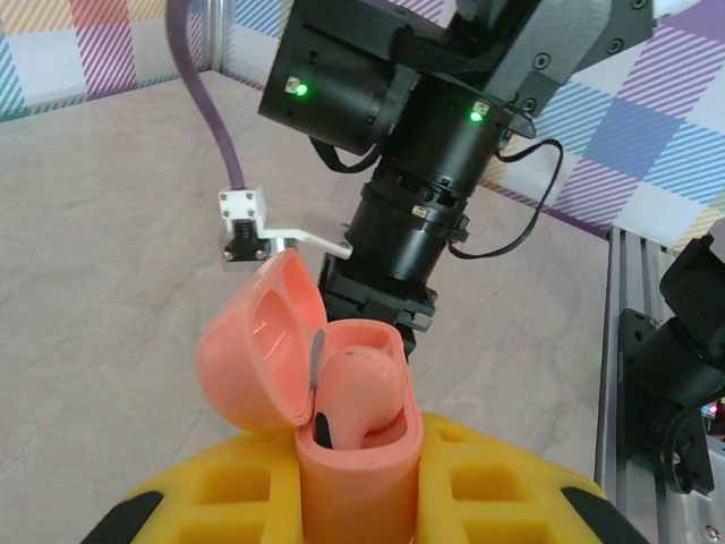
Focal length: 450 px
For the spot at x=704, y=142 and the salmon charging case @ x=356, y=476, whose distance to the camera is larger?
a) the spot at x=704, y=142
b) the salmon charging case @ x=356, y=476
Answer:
a
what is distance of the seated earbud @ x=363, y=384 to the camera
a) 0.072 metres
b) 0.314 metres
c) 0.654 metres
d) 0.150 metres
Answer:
a
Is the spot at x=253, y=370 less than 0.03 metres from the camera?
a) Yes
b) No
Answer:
b
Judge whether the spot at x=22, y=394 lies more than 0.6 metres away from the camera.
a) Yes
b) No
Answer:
b
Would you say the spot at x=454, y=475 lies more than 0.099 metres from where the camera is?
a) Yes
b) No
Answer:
b
